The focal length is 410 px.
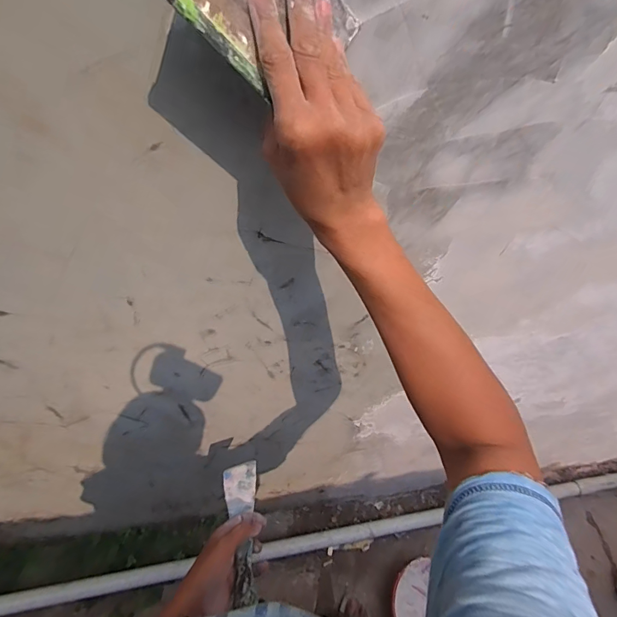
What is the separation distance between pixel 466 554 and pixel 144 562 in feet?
4.349

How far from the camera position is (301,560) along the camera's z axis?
1.313 metres

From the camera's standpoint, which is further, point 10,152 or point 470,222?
point 470,222

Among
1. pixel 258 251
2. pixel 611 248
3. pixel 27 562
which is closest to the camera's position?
pixel 258 251

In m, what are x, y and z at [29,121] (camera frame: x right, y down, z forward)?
(-0.203, -0.136, 0.298)

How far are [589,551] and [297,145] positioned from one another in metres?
1.792

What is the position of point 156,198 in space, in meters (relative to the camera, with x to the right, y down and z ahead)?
(-0.139, -0.101, 0.374)

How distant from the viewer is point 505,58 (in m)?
0.316

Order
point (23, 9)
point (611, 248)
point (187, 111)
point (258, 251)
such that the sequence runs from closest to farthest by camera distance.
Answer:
point (23, 9)
point (187, 111)
point (258, 251)
point (611, 248)

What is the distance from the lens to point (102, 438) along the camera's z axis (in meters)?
0.728

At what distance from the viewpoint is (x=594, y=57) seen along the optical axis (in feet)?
1.071

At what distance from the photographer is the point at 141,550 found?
1.261m

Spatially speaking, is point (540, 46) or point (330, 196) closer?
point (330, 196)

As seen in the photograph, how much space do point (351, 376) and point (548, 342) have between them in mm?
349

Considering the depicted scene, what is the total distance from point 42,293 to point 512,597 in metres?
0.488

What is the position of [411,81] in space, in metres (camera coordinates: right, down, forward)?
(0.081, -0.177, 0.319)

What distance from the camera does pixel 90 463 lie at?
803 millimetres

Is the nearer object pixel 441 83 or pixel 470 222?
pixel 441 83

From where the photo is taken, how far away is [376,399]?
78.5 centimetres

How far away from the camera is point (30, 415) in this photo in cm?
63.0

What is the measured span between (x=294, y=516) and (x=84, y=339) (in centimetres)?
113.3

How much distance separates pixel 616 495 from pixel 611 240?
1.472 metres

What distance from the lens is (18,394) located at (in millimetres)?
566
